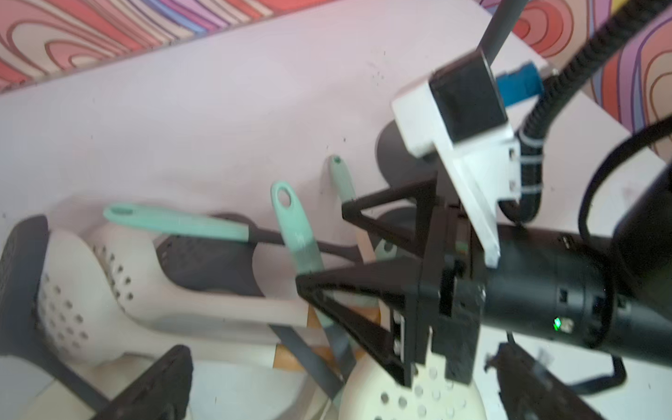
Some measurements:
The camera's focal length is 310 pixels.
- Would you say pixel (75,319) sits under 10 centimeters away from the camera?
- no
- Report the depth value at pixel (496,140). Measure in centimetres.
- 13.5 centimeters
- is the camera less than 48 centimeters away from pixel (232,262)
- yes
- what depth is pixel (209,119) at
Measure in centimetres.
- 40.1 centimeters
- Which is closer: pixel (400,37), pixel (14,131)?
- pixel (14,131)
- Say the depth of pixel (234,77). Measure in centimetres.
- 43.6 centimeters
- distance pixel (209,119) and pixel (14,131)
Measure in centimetres.
- 21.1 centimeters
- Compute the norm of the vector from pixel (234,77) to pixel (496,140). Measure in centimetres.
- 39.9 centimeters
